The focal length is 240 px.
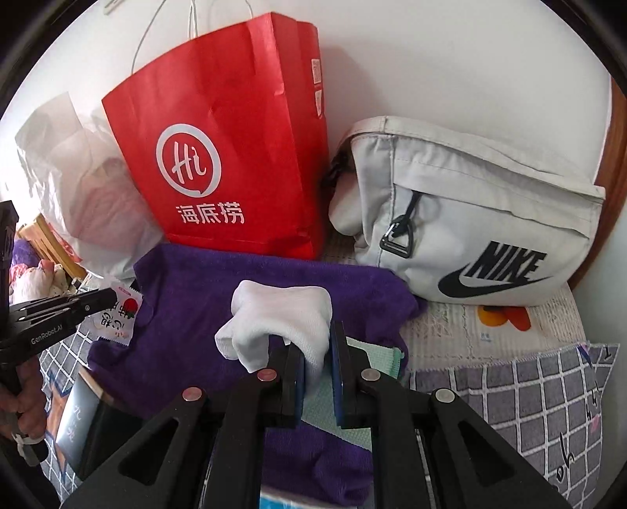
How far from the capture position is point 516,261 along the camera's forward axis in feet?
0.575

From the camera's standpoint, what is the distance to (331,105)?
24.2 centimetres

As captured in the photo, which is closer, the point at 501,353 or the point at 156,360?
the point at 501,353

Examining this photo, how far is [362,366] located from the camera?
85mm

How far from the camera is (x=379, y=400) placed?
0.062 metres

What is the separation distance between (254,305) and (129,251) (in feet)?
0.961

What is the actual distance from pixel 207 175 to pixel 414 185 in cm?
19.1

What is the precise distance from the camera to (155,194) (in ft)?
0.785

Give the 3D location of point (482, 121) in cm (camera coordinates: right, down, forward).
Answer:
(20.9, -18.5, 21.2)

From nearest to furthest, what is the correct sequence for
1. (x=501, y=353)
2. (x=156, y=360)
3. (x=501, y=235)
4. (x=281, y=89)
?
(x=281, y=89) → (x=501, y=235) → (x=501, y=353) → (x=156, y=360)

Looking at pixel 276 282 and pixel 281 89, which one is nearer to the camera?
pixel 281 89

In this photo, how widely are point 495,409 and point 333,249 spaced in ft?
0.889

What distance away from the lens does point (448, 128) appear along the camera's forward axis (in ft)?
0.764

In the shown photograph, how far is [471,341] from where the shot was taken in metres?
0.210

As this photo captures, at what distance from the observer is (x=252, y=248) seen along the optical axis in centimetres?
27.1

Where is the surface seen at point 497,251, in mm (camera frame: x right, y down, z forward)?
(164, -14, 176)

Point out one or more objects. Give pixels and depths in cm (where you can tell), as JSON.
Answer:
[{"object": "purple towel", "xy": [204, 313], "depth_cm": 25.7}, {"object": "mint cloth", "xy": [383, 363], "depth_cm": 14.9}, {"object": "grey Nike pouch", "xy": [470, 219], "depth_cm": 17.4}, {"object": "white glove", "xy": [282, 317]}, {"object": "dark tea box", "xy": [86, 426]}]

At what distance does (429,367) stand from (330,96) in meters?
0.313
